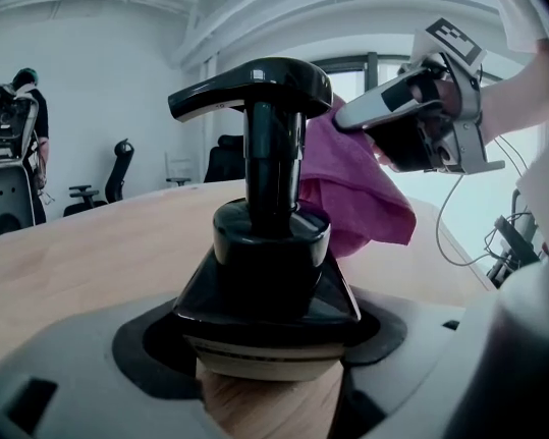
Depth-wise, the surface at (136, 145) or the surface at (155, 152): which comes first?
The surface at (136, 145)
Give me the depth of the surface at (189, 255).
0.15 m
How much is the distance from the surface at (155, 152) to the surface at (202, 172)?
0.63 m
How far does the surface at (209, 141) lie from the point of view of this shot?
1.55 m
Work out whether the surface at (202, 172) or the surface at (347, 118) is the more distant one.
The surface at (202, 172)
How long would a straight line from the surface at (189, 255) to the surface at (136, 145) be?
1.99 m
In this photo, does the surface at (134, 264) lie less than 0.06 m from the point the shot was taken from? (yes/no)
No
